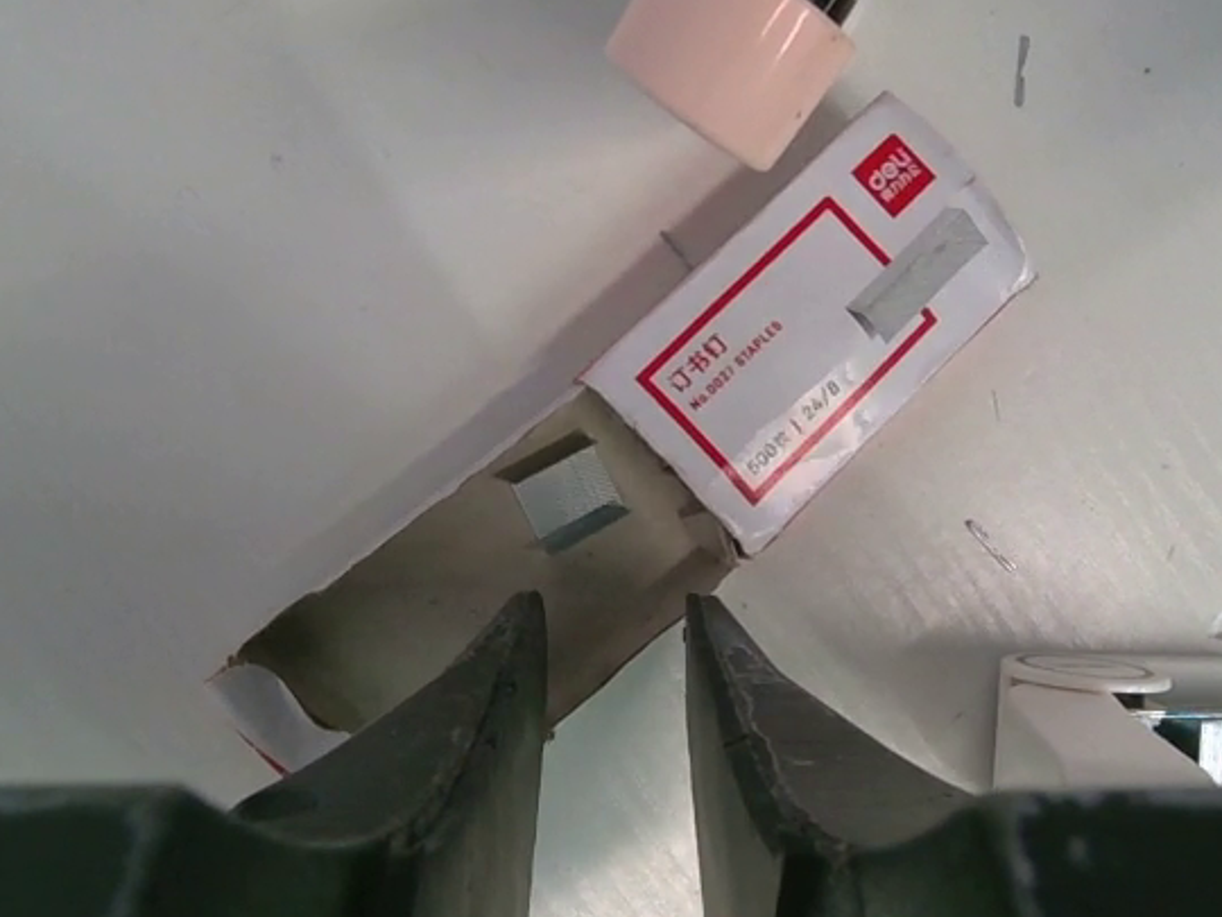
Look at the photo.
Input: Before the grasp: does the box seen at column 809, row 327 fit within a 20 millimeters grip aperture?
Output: Nope.
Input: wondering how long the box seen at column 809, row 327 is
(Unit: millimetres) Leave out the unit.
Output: 68
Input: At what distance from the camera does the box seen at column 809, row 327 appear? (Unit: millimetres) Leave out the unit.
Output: 150
